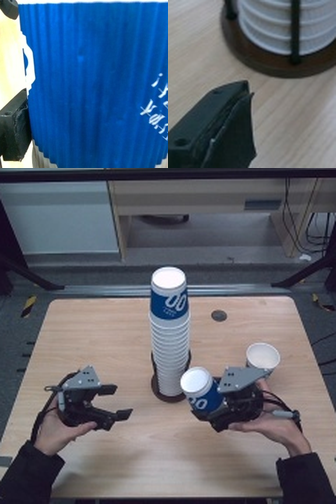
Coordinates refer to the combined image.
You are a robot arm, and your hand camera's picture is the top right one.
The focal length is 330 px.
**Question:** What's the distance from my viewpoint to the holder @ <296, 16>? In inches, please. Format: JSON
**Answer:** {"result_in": 7.7}

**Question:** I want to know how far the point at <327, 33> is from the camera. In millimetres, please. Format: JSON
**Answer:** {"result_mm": 229}

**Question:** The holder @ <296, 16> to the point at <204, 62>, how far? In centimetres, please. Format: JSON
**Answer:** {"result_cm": 8.6}

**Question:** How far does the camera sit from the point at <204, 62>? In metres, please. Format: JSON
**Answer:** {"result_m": 0.253}

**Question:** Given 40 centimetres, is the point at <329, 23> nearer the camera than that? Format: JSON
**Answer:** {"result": true}

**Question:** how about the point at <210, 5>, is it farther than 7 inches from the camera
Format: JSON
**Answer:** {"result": true}

